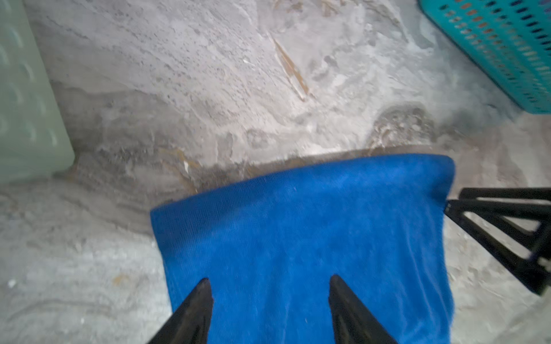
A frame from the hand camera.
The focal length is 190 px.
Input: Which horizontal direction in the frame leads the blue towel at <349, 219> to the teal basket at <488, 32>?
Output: right
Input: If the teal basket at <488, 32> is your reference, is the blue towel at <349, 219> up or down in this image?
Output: down
